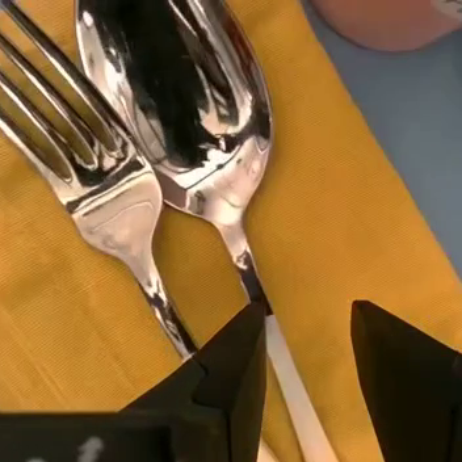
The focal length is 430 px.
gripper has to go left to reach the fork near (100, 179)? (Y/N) Y
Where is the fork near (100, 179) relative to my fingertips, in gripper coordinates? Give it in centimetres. 5.2 to the left, then 3.3 up, then 1.1 forward
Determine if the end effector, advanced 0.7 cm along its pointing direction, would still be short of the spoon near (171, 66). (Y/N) Y
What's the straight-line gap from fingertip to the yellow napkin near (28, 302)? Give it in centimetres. 7.5
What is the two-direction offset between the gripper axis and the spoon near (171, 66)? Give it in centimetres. 3.4 to the left, then 6.0 up
